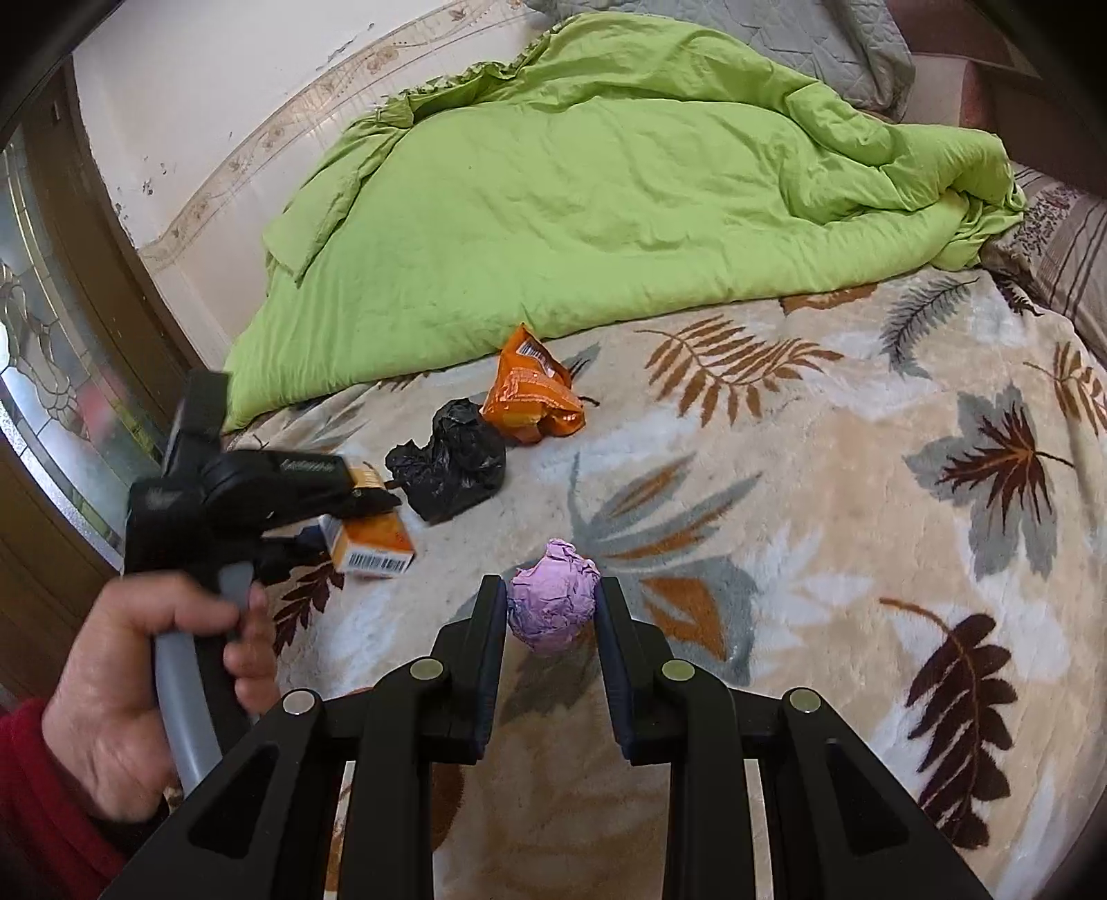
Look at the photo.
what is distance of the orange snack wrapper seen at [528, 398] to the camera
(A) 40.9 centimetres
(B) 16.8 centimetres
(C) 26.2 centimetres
(C)
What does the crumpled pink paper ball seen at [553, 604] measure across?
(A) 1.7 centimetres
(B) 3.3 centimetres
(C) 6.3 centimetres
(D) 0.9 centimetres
(B)
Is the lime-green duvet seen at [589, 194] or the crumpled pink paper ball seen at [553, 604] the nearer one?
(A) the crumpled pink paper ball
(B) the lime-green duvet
(A)
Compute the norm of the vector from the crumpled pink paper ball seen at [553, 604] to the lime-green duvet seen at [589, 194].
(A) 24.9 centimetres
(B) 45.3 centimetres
(B)
